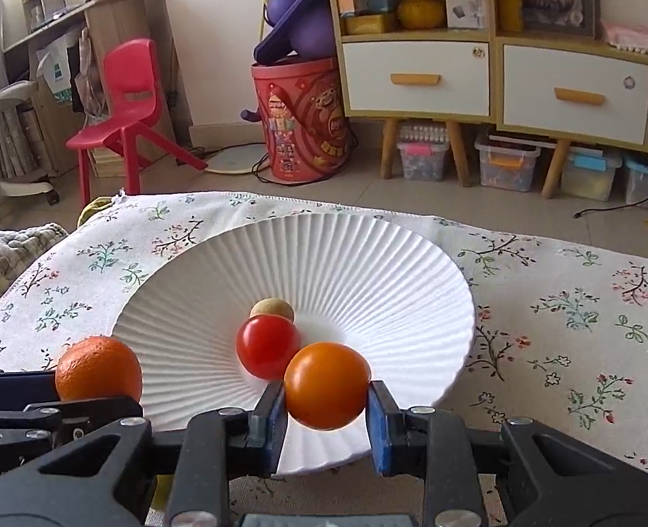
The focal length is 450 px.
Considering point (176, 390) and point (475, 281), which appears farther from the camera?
point (475, 281)

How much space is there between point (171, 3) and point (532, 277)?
163.0cm

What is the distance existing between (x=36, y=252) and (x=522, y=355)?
1.579 feet

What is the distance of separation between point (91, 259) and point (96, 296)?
0.055 m

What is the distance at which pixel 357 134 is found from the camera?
51.37 inches

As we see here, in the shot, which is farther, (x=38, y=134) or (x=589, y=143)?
(x=38, y=134)

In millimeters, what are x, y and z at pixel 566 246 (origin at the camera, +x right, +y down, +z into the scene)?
(202, -16, 335)

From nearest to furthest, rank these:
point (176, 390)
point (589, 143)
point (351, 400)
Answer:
point (351, 400), point (176, 390), point (589, 143)

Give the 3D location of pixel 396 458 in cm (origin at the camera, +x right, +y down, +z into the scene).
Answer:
(1.6, 4.4, 9.2)

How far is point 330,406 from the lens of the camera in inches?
5.14

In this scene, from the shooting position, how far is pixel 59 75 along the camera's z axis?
4.989ft

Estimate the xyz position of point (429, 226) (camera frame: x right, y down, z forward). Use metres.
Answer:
(0.090, -0.032, 0.374)

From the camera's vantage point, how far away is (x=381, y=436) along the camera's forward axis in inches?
3.90

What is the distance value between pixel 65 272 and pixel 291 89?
910 mm

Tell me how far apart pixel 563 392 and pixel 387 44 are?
3.119 feet

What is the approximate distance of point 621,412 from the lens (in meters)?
0.200

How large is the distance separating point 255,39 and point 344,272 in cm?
132.9

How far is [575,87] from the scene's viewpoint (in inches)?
32.75

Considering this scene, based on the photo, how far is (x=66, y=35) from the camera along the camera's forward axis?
1362 millimetres

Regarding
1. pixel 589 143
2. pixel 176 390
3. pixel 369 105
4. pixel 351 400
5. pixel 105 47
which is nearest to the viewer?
pixel 351 400

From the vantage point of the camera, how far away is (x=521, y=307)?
0.925ft

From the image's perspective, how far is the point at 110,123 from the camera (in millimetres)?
1274
